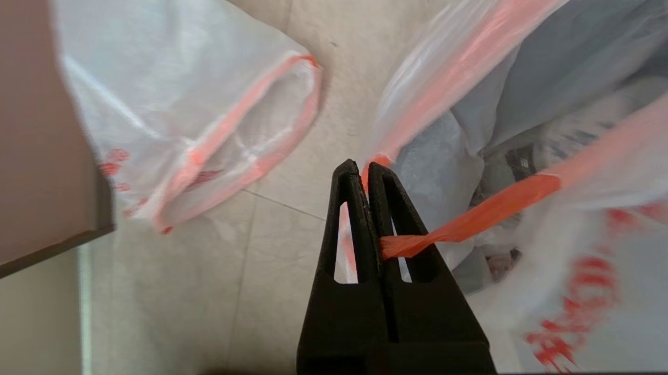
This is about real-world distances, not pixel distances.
The direct distance between pixel (62, 257) and pixel (316, 130) works out to 24 in.
The direct distance between pixel (82, 320) and pixel (86, 351) works out to 3 in.
The direct distance between pixel (82, 45) and pixel (16, 10) works out to 6 in.
Measured from the camera, pixel (16, 10) is 18 in away.
The depth of pixel (121, 274) is 29 in.
Looking at pixel (316, 130) and pixel (82, 45), the one further back is pixel (316, 130).
